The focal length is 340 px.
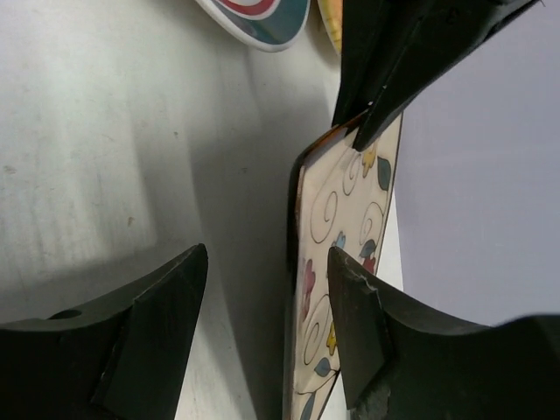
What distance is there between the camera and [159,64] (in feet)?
0.497

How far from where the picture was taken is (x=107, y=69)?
130 millimetres

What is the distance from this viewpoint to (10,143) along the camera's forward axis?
4.02 inches

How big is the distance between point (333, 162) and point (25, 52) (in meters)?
0.115

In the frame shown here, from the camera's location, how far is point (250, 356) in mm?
195

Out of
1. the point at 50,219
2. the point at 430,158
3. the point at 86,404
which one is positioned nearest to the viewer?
the point at 86,404

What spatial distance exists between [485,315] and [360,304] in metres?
0.522

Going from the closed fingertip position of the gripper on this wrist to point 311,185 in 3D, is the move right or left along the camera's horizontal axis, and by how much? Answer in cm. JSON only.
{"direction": "right", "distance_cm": 1.8}

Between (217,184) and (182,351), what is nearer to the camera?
(182,351)

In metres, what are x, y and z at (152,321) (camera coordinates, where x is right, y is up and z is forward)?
(-0.032, -0.027, 0.086)

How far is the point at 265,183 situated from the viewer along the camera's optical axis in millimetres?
218

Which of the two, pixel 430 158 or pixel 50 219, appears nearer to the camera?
pixel 50 219

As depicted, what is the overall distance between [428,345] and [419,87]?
11.7 centimetres

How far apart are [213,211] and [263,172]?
0.174ft

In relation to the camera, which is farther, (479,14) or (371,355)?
(479,14)

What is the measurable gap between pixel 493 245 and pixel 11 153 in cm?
54.9

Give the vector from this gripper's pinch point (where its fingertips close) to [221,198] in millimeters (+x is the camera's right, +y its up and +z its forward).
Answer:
(-25, 26, 33)

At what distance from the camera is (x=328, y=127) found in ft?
1.015

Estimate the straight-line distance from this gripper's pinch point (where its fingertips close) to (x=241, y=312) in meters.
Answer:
0.058

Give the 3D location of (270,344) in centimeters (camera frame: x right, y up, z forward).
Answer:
(-0.6, -8.0, 21.2)

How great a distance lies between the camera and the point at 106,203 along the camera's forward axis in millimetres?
127

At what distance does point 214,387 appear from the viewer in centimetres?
16.9

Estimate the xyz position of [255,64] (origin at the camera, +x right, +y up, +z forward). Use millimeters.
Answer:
(-16, 95, 215)

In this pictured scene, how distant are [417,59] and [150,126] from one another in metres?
0.112

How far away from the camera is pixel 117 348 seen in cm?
6.8

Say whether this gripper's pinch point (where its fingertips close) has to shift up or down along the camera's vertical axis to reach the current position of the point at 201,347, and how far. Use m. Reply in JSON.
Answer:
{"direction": "down", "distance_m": 0.047}

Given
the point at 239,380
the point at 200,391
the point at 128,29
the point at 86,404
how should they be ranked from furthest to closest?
the point at 239,380, the point at 200,391, the point at 128,29, the point at 86,404
